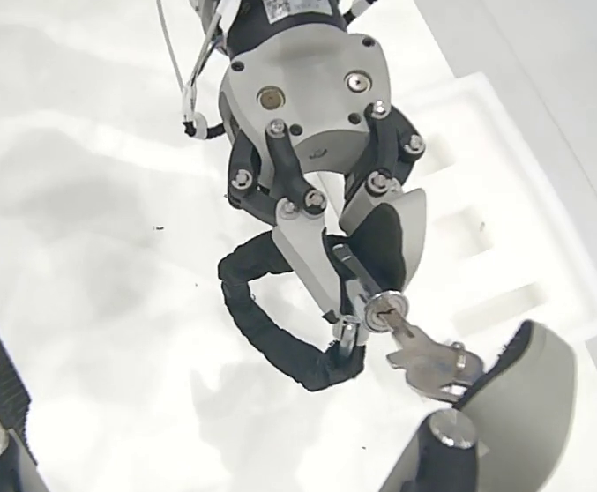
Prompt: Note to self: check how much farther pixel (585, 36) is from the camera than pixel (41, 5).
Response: 0.904 m.

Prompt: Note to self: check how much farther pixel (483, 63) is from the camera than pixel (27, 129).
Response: 0.872 m.

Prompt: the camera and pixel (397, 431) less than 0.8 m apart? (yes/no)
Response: Yes.

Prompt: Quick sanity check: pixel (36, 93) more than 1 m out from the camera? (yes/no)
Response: No.

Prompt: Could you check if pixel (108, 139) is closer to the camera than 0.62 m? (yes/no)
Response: Yes.

